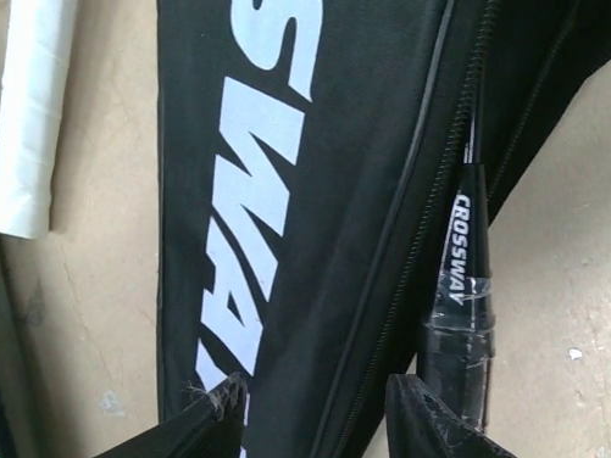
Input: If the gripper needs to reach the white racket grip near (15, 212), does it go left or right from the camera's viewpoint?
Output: left
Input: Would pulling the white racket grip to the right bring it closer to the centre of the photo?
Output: yes
